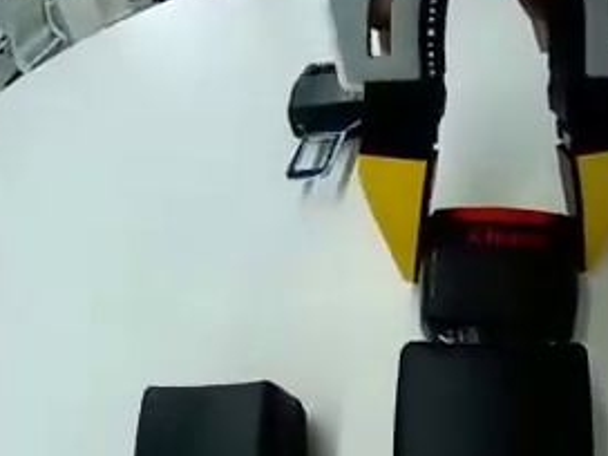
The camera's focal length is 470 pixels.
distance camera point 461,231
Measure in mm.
141 mm
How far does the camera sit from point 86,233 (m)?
0.266 m
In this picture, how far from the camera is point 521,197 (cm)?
17.7 cm
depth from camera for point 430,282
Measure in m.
0.139 m
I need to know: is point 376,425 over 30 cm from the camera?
nope
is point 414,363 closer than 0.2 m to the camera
yep
